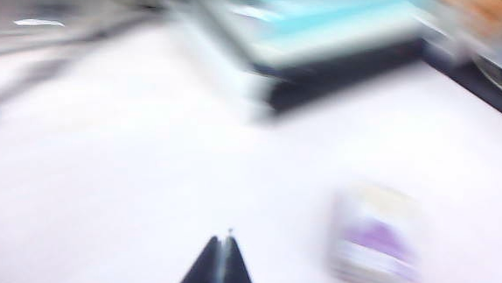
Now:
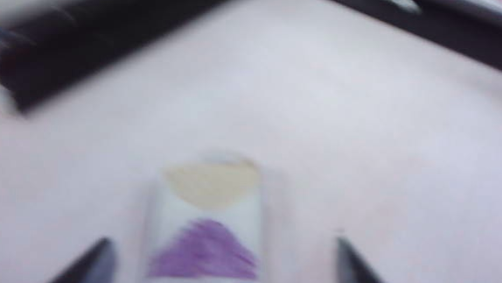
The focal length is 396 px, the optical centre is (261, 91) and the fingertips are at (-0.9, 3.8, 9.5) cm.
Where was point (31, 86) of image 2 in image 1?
[278, 107]
